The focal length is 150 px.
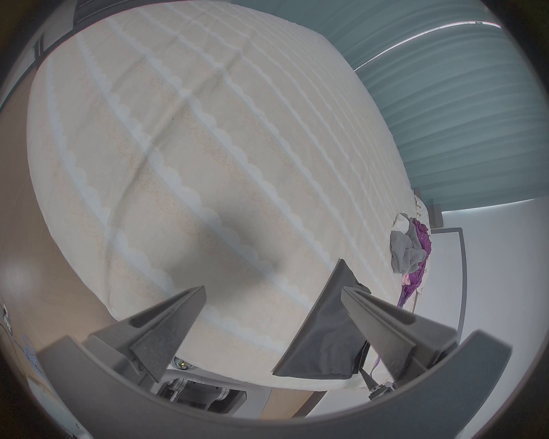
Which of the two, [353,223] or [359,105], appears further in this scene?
[359,105]

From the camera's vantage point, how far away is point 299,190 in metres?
0.22

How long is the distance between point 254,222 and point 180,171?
0.318 ft

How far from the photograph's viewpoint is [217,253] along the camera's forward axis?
0.473 ft

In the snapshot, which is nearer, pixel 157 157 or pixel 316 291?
pixel 157 157

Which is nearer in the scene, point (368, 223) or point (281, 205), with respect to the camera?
point (281, 205)

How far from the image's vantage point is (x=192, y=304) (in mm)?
76

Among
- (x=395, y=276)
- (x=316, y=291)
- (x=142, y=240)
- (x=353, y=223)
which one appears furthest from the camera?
(x=395, y=276)

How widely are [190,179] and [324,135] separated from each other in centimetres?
26.9

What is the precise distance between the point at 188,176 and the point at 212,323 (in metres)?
0.15

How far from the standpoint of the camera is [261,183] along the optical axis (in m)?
0.18

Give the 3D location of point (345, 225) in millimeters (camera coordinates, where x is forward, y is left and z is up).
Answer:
(276, -141, -10)

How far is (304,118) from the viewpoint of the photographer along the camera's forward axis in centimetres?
24.4

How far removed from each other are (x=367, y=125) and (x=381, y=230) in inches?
16.55

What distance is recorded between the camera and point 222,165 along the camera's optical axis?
0.16 meters

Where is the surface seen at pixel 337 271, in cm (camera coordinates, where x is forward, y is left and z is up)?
(23.8, -11.1, -8.9)

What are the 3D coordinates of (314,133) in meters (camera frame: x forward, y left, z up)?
(0.255, -0.078, 0.167)

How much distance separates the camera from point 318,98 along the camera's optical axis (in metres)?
0.29

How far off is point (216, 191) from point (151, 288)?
0.378 ft

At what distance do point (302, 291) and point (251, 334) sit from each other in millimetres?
92

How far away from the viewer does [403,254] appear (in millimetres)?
412

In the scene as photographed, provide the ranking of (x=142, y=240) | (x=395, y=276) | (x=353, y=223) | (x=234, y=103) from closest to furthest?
(x=142, y=240) → (x=234, y=103) → (x=353, y=223) → (x=395, y=276)

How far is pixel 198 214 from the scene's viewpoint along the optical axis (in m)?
0.14
